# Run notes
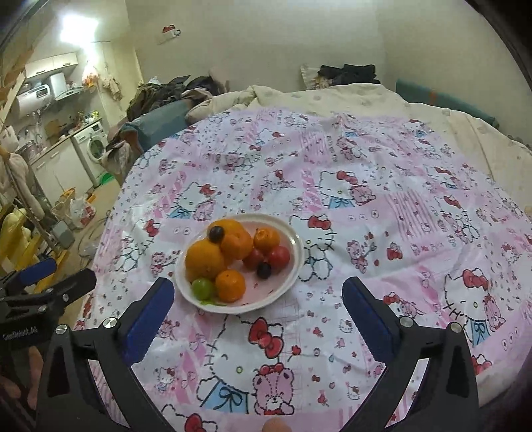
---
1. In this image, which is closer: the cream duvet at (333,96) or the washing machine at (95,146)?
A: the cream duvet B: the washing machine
A
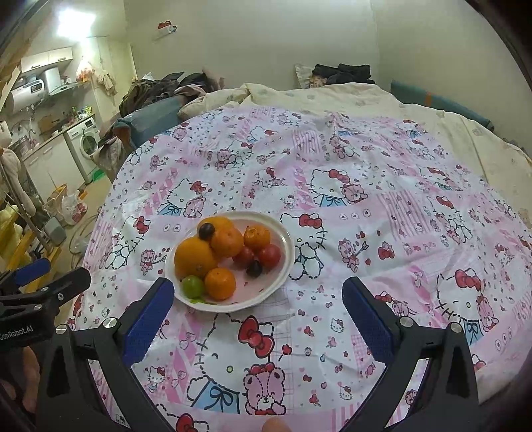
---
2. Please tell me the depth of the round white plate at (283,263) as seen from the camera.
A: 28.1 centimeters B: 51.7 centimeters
A
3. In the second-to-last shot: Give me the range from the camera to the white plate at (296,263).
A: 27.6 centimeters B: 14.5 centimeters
A
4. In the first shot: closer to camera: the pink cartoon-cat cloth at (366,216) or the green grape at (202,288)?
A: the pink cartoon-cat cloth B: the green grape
B
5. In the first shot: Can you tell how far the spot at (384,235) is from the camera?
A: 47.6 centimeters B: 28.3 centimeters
B
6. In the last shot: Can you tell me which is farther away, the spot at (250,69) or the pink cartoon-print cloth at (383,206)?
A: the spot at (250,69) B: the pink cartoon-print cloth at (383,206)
A
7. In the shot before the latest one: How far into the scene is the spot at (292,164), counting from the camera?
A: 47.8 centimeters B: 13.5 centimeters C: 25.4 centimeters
A
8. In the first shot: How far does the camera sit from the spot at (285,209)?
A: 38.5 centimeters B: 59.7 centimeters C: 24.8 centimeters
A
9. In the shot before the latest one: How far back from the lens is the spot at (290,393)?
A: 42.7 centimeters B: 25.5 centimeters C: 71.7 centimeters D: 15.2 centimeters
D
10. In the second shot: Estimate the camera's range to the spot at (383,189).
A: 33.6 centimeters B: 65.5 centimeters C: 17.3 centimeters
A
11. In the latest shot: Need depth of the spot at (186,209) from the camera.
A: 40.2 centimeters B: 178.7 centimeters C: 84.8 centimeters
A
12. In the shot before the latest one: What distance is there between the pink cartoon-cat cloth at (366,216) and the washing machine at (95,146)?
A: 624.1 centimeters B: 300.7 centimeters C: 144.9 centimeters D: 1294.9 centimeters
B
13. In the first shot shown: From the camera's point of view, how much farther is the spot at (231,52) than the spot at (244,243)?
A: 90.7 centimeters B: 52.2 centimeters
A
